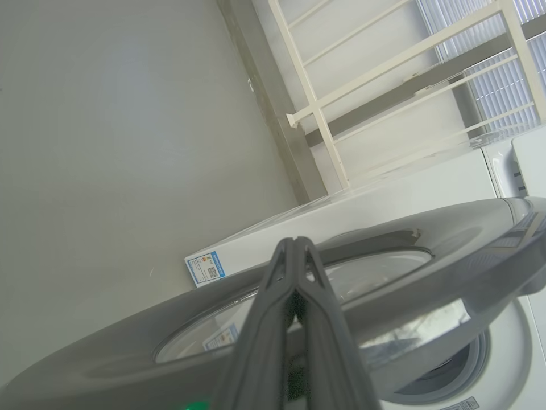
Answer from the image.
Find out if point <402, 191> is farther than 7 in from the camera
Yes.
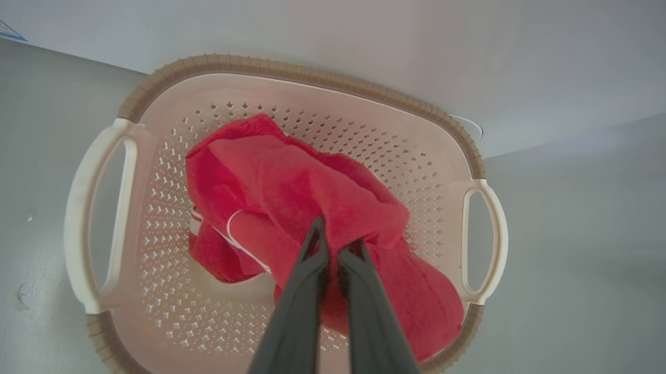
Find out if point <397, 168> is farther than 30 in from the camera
No.
